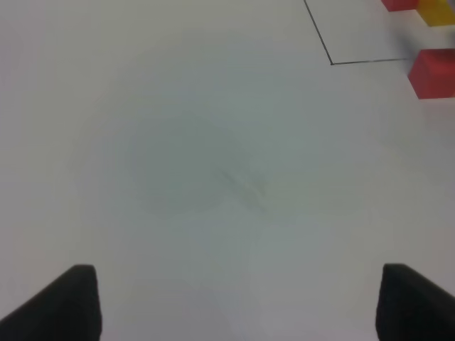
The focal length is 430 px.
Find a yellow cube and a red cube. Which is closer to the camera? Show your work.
Yellow cube: pixel (436, 12), depth ≈ 58.9 cm
Red cube: pixel (431, 74), depth ≈ 49.7 cm
Compare the depths: 49.7 < 58.9
Closer: red cube
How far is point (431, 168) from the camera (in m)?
0.455
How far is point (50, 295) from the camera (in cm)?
10.2
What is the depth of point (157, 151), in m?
0.435
